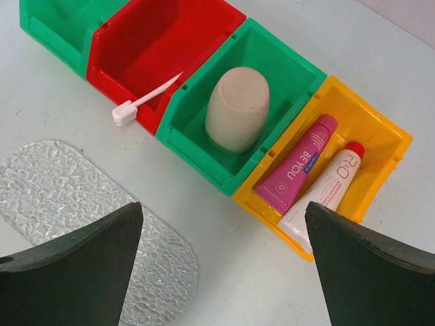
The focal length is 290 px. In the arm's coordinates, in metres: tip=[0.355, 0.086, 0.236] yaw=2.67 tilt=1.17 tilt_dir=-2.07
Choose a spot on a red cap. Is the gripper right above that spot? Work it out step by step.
Red cap: pixel (355, 148)
Going straight down, the gripper lands at: (211, 238)
Gap right in the image ≈ 0.182 m
Gap up in the image ≈ 0.110 m
Image right, in the arm's axes = (cos(yaw), sin(yaw)) = (cos(2.67), sin(2.67)) = (-0.891, 0.454)
Image up, in the arm's axes = (-sin(yaw), cos(yaw)) = (-0.454, -0.891)
Move = gap right · image right + gap up · image up = 0.182 · (-0.891, 0.454) + 0.110 · (-0.454, -0.891) = (-0.212, -0.015) m
Target = tip + move = (0.355, 0.086) + (-0.212, -0.015) = (0.143, 0.071) m
Distance to move = √((-0.212)² + (-0.015)²) = 0.213 m
Lined up (within 0.02 m)? 0.213 ≥ 0.02, so no
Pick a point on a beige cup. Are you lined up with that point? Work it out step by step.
Beige cup: pixel (237, 109)
Going straight down, the gripper lands at: (211, 238)
Gap right in the image ≈ 0.021 m
Gap up in the image ≈ 0.117 m
Image right, in the arm's axes = (cos(yaw), sin(yaw)) = (cos(2.67), sin(2.67)) = (-0.891, 0.454)
Image up, in the arm's axes = (-sin(yaw), cos(yaw)) = (-0.454, -0.891)
Move = gap right · image right + gap up · image up = 0.021 · (-0.891, 0.454) + 0.117 · (-0.454, -0.891) = (-0.072, -0.095) m
Target = tip + move = (0.355, 0.086) + (-0.072, -0.095) = (0.283, -0.009) m
Distance to move = √((-0.072)² + (-0.095)²) = 0.119 m
Lined up (within 0.02 m)? 0.119 ≥ 0.02, so no
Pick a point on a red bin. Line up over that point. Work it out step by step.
Red bin: pixel (201, 33)
Going straight down, the gripper lands at: (211, 238)
Gap right in the image ≈ -0.020 m
Gap up in the image ≈ 0.288 m
Image right, in the arm's axes = (cos(yaw), sin(yaw)) = (cos(2.67), sin(2.67)) = (-0.891, 0.454)
Image up, in the arm's axes = (-sin(yaw), cos(yaw)) = (-0.454, -0.891)
Move = gap right · image right + gap up · image up = -0.020 · (-0.891, 0.454) + 0.288 · (-0.454, -0.891) = (-0.113, -0.266) m
Target = tip + move = (0.355, 0.086) + (-0.113, -0.266) = (0.242, -0.180) m
Distance to move = √((-0.113)² + (-0.266)²) = 0.289 m
Lined up before the move (within 0.02 m)? 0.289 ≥ 0.02, so no
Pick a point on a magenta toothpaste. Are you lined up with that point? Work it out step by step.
Magenta toothpaste: pixel (295, 164)
Going straight down, the gripper lands at: (211, 238)
Gap right in the image ≈ 0.096 m
Gap up in the image ≈ 0.083 m
Image right, in the arm's axes = (cos(yaw), sin(yaw)) = (cos(2.67), sin(2.67)) = (-0.891, 0.454)
Image up, in the arm's axes = (-sin(yaw), cos(yaw)) = (-0.454, -0.891)
Move = gap right · image right + gap up · image up = 0.096 · (-0.891, 0.454) + 0.083 · (-0.454, -0.891) = (-0.123, -0.030) m
Target = tip + move = (0.355, 0.086) + (-0.123, -0.030) = (0.232, 0.056) m
Distance to move = √((-0.123)² + (-0.030)²) = 0.127 m
Lined up (within 0.02 m)? 0.127 ≥ 0.02, so no
